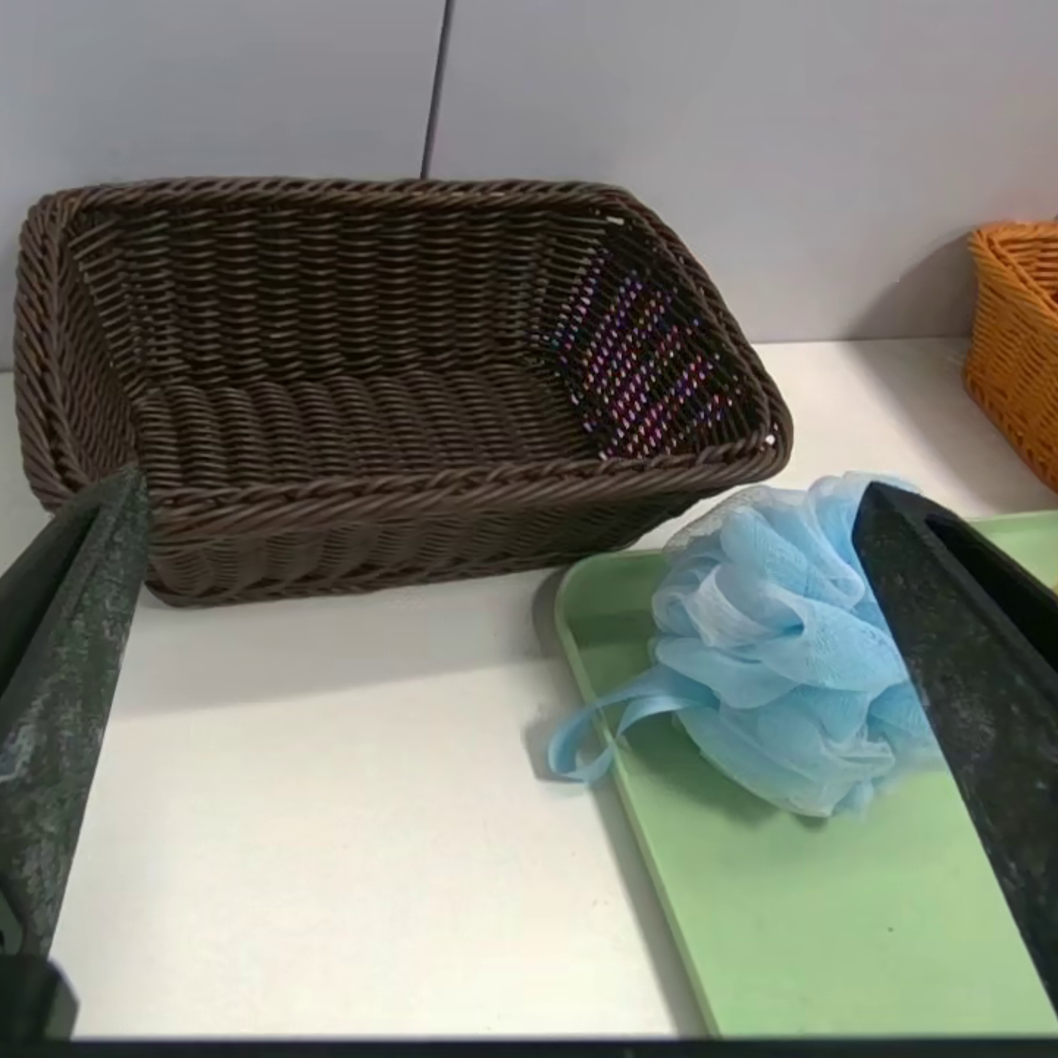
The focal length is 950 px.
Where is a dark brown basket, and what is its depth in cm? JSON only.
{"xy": [425, 384], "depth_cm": 50.2}
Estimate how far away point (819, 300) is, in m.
0.58
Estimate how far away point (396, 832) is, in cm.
35.1
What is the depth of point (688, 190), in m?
0.49
